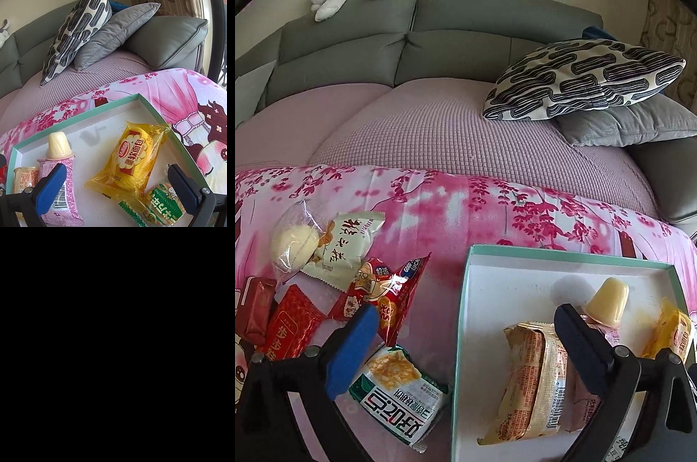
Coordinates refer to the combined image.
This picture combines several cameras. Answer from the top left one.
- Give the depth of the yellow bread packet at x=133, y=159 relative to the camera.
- Approximately 11.5 centimetres.
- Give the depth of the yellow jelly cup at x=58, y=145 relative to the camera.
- Approximately 15.6 centimetres.
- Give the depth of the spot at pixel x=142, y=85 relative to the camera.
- Approximately 27.2 centimetres.
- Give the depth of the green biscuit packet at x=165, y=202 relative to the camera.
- Approximately 9.0 centimetres.
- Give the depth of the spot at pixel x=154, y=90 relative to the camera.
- Approximately 25.2 centimetres.
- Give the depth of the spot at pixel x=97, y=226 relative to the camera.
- Approximately 9.7 centimetres.
